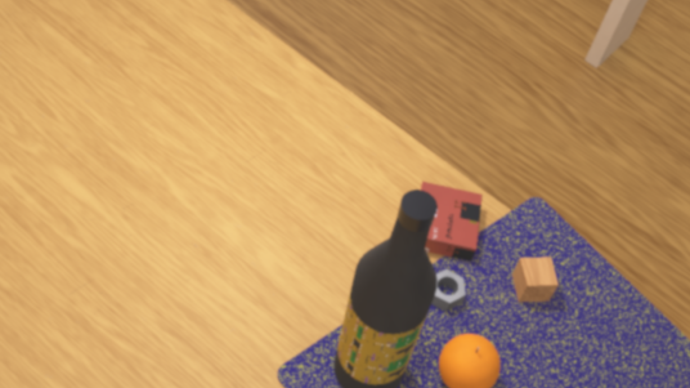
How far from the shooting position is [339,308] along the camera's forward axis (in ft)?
3.226

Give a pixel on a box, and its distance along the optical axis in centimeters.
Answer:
(453, 222), 103.4 centimeters

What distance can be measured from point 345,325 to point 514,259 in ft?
0.944

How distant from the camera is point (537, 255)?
105.4 cm

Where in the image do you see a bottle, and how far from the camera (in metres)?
[388, 303], 0.765 metres

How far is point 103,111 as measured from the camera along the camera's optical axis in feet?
3.651

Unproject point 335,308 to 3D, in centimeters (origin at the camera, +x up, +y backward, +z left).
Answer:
(-12.9, -98.3, 1.0)

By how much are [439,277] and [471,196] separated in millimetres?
122

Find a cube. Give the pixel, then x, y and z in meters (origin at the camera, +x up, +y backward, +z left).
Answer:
(534,280), at (-0.099, -0.987, -0.217)

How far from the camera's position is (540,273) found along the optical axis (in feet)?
3.257

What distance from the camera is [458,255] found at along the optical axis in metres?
1.033

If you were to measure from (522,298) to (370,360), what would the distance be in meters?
0.243

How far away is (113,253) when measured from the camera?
99.5 cm

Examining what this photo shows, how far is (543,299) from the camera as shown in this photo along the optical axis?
101.2 cm

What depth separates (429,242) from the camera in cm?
102.3

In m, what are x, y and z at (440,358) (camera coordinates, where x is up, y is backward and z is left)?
(-0.174, -0.918, -0.101)

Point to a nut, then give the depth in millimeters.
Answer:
[453,285], 1004 millimeters
